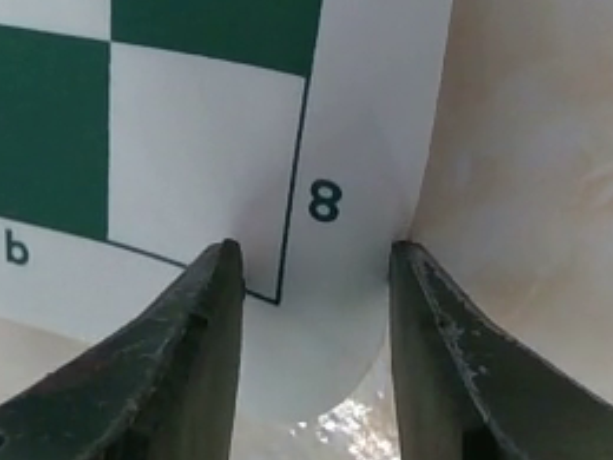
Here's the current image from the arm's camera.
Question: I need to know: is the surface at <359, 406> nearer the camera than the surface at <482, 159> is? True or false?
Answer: False.

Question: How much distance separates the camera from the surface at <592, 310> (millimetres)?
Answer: 145

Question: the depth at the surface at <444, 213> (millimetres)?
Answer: 147

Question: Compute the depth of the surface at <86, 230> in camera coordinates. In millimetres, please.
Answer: 170

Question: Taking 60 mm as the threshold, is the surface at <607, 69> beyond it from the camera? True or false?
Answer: True.

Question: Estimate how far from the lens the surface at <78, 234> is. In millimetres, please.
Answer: 172

